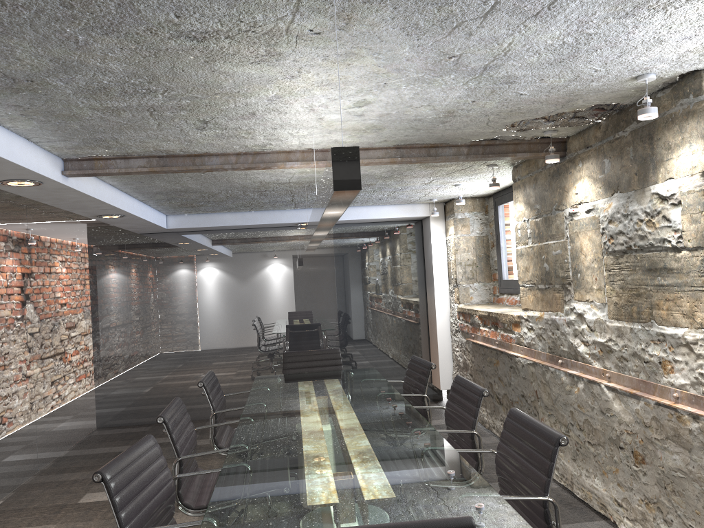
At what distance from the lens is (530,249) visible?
417 centimetres

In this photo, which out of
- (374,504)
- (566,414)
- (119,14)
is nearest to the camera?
(119,14)

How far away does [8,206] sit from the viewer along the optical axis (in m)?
4.64

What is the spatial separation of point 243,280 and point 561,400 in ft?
12.4

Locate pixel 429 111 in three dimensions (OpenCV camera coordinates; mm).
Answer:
(355, -701, 2796)

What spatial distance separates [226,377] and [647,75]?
5.20 meters

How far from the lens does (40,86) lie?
2.17 m

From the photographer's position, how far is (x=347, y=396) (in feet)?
11.9

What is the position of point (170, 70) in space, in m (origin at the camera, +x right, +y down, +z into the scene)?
(-0.62, -0.66, 2.08)

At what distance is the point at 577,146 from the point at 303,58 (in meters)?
2.00

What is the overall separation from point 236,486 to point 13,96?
5.37ft

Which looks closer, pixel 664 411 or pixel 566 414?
pixel 664 411

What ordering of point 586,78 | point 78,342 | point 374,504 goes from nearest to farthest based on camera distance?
point 374,504
point 586,78
point 78,342

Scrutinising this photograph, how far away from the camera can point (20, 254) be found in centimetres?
480

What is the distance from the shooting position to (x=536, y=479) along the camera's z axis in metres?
2.10

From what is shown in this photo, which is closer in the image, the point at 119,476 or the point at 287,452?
the point at 119,476

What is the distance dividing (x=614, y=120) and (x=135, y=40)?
2304mm

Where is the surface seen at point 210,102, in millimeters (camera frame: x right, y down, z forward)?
(-572, -655, 2468)

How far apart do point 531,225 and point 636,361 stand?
1.41 m

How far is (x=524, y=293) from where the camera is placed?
433 cm

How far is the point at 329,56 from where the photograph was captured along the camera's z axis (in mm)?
2040

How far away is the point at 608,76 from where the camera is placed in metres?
2.44
